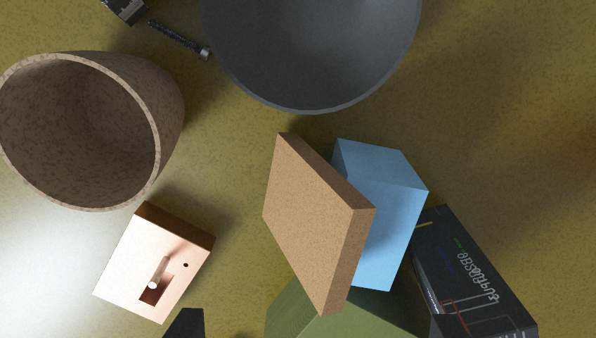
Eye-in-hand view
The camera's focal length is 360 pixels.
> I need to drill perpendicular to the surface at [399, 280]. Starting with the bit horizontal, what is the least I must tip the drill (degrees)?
0
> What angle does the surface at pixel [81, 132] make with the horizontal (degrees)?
80
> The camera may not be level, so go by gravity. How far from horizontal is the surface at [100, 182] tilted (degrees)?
85
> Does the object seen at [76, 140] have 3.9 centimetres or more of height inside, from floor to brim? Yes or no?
yes
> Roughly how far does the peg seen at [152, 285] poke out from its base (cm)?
3.1
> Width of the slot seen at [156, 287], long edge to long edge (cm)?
1.6
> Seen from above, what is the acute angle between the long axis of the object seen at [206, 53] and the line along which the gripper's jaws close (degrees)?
29
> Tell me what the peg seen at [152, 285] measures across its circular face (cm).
0.6
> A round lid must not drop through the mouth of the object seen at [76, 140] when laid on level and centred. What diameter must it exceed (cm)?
8.5
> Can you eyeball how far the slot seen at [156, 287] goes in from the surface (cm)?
1.7
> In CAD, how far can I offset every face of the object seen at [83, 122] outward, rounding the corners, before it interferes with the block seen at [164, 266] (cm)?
4.0
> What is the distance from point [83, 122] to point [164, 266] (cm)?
12.4
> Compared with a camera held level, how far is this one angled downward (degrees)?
66
